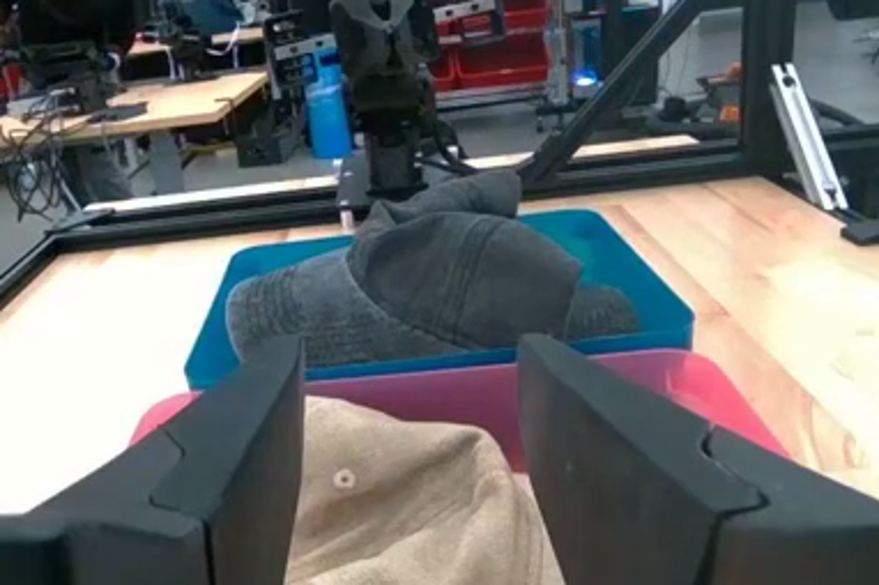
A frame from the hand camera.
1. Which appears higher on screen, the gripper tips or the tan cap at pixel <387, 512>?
In the camera image, the gripper tips appear higher than the tan cap at pixel <387, 512>.
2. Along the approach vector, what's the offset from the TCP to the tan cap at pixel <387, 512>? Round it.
Looks like 14 cm.
